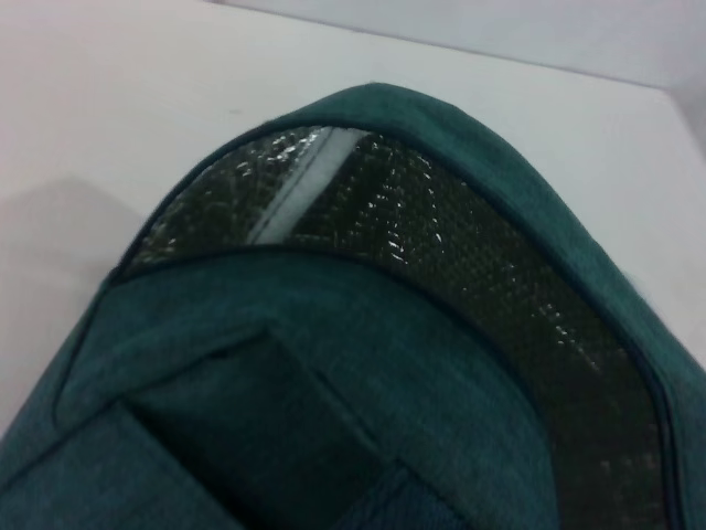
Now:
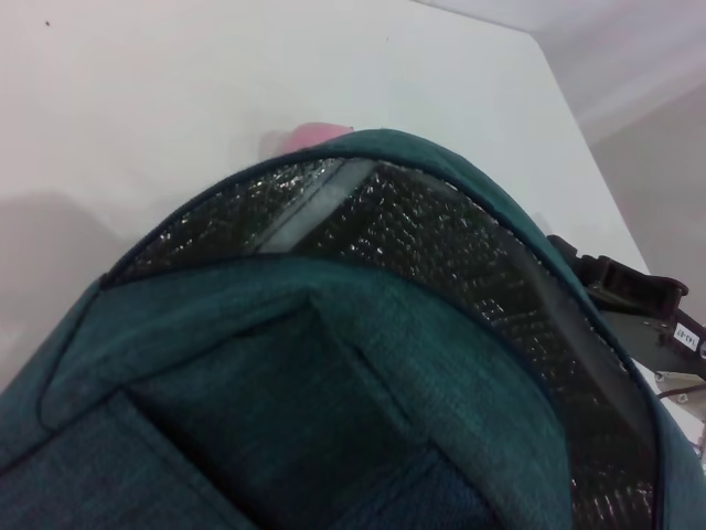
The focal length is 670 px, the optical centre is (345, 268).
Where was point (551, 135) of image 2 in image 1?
[692, 192]
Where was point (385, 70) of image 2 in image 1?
[524, 134]
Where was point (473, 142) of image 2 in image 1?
[613, 201]
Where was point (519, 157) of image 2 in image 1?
[660, 215]
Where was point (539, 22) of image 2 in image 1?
[677, 80]
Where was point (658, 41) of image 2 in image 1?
out of view
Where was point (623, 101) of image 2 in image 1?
out of view
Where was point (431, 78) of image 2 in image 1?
[569, 140]
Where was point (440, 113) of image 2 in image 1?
[579, 173]
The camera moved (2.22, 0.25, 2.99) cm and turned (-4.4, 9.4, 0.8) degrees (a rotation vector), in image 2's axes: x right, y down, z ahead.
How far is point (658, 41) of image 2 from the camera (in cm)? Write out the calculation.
Same point in image 1: out of view, so can't triangulate
Estimated depth ~ 97.2 cm
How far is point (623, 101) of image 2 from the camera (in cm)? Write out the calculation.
Same point in image 1: out of view, so can't triangulate
Estimated depth ~ 122.2 cm
